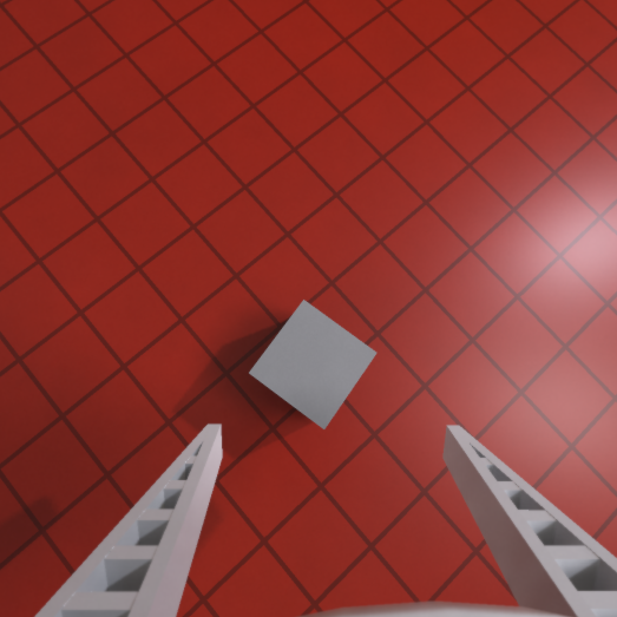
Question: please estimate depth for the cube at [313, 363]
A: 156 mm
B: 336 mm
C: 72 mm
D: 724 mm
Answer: A

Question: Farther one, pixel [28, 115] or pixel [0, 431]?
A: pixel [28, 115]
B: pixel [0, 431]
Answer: A

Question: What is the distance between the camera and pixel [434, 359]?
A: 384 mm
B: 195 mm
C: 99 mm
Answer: B

